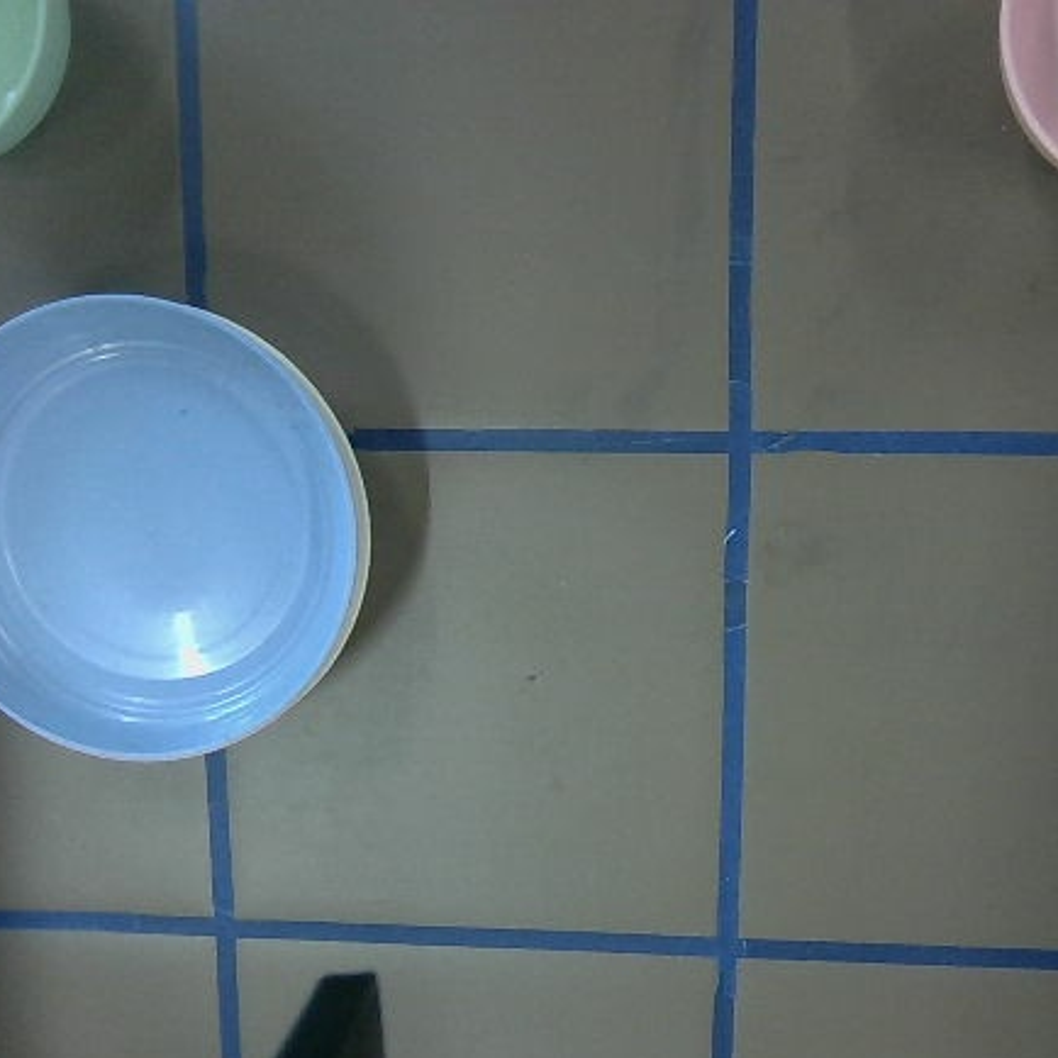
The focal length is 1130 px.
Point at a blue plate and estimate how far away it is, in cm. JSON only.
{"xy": [135, 518], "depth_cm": 52.5}
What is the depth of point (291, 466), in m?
0.511
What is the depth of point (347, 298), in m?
0.511
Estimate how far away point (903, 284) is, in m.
0.493
